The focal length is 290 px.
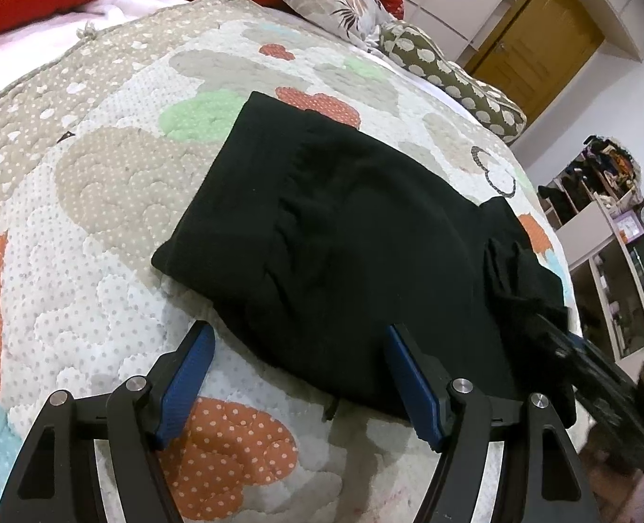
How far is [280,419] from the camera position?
106mm

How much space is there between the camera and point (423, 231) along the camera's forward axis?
177 millimetres

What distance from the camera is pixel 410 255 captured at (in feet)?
0.536

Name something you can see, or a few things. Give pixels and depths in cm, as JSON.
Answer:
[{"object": "black pants", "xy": [350, 251], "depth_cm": 14.4}, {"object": "bed quilt", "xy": [68, 241], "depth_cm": 9.8}]

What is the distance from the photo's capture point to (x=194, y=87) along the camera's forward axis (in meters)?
0.194

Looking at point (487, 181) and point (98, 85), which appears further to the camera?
point (487, 181)

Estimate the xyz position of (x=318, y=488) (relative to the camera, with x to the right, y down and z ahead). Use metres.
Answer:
(0.001, 0.097, 0.096)

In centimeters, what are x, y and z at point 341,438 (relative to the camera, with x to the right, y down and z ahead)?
(1.0, 7.9, 11.3)

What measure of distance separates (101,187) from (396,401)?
0.186 m

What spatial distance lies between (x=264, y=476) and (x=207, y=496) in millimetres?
25

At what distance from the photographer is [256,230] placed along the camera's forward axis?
0.382ft

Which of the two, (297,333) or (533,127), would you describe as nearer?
(297,333)

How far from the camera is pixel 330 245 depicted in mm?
138

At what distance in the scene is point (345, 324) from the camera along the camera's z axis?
0.126m

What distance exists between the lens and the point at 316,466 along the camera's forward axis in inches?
3.99

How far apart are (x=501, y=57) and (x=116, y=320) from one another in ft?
10.266

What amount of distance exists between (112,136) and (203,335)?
0.474 feet

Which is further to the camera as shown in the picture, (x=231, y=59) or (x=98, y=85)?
(x=231, y=59)
